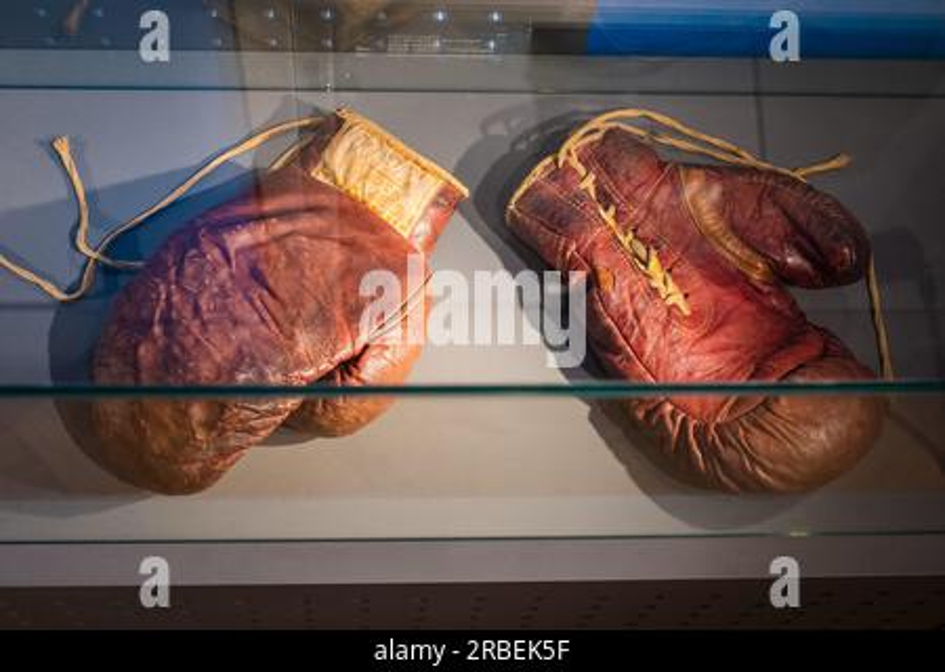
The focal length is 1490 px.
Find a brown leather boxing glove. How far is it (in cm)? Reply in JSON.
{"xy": [708, 297], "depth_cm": 94.5}
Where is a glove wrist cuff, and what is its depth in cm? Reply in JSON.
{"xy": [389, 177], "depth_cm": 95.3}
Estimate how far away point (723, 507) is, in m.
0.805
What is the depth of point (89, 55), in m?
0.939
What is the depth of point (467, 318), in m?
0.846
